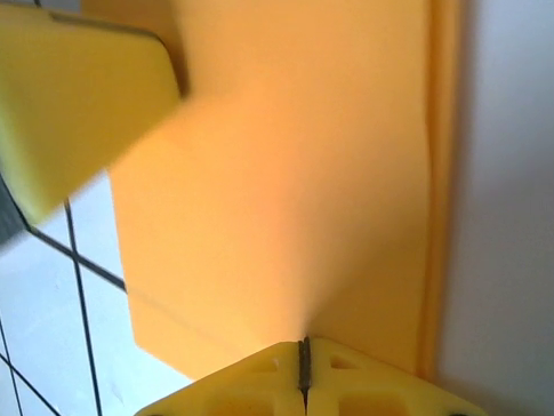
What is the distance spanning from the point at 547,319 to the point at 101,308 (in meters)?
0.139

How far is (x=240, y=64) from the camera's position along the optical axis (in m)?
0.087

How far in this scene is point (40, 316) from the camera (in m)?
0.202

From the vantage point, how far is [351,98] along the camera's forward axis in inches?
2.90

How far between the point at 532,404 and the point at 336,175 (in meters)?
0.048

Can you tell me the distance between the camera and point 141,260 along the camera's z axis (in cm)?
13.2

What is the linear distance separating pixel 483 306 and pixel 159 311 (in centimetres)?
9.3

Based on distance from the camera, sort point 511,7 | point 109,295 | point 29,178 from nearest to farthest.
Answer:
1. point 511,7
2. point 29,178
3. point 109,295

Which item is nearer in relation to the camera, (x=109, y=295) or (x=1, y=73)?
(x=1, y=73)

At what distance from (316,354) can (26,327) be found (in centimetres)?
18.8

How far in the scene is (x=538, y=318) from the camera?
6.4 cm

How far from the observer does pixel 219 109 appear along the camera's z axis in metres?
0.094

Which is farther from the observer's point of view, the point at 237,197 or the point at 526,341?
the point at 237,197

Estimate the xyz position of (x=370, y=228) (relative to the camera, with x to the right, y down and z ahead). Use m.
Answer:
(0.016, 0.003, 0.078)

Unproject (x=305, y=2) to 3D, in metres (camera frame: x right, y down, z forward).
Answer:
(0.005, -0.034, 0.074)

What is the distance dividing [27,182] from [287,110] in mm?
46

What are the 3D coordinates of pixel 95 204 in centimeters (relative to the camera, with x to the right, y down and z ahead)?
(-5.6, -0.1, 14.2)

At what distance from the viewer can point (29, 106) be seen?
7.4 centimetres

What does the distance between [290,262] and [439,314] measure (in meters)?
0.031

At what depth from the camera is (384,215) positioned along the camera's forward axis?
0.247 ft

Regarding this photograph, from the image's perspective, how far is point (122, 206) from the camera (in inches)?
5.13

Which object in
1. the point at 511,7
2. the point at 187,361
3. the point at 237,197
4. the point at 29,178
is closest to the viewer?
the point at 511,7

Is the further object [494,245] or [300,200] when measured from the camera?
[300,200]
